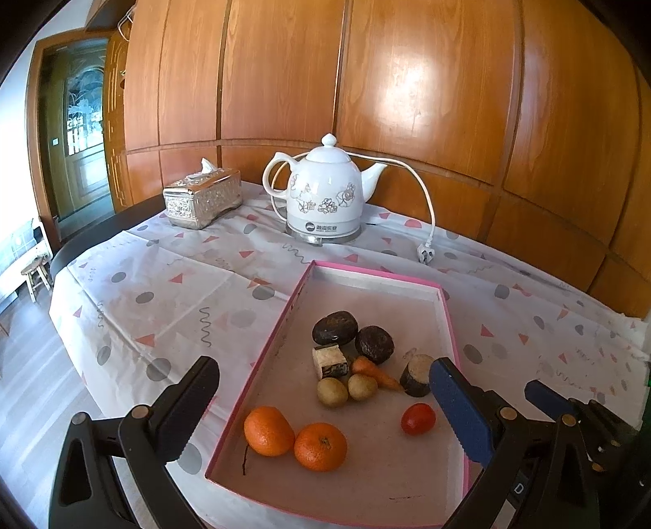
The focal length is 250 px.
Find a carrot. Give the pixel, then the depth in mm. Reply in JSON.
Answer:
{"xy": [373, 373], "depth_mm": 214}

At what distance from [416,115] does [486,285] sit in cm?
36.6

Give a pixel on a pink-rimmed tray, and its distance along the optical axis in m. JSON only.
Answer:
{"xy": [375, 274], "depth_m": 0.342}

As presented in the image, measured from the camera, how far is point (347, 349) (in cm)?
24.9

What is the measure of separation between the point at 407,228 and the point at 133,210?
0.776 metres

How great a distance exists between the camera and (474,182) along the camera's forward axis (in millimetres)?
455

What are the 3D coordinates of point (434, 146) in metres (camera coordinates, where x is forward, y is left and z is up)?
(0.456, -0.229, 0.253)

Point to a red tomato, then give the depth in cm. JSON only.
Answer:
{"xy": [417, 419], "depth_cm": 16.6}

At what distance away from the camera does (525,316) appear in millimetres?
330

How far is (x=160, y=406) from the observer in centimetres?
6.0

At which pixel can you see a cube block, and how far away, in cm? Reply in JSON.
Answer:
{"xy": [329, 361], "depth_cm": 20.9}

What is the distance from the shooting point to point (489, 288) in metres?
0.373

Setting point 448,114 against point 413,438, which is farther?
point 448,114

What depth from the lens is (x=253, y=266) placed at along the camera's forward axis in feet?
1.257

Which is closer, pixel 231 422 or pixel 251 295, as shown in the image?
pixel 231 422

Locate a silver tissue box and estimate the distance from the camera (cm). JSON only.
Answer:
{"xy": [202, 199], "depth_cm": 47.6}

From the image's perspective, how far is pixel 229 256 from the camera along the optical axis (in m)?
0.405

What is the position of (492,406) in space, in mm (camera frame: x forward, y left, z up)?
(60, -56, -46)

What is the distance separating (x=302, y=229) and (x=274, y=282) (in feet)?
0.485

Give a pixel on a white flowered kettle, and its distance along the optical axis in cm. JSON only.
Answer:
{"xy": [324, 194], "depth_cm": 41.8}

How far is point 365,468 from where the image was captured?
14.8cm

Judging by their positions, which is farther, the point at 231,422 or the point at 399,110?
the point at 399,110

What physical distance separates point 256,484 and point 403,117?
61.7 cm
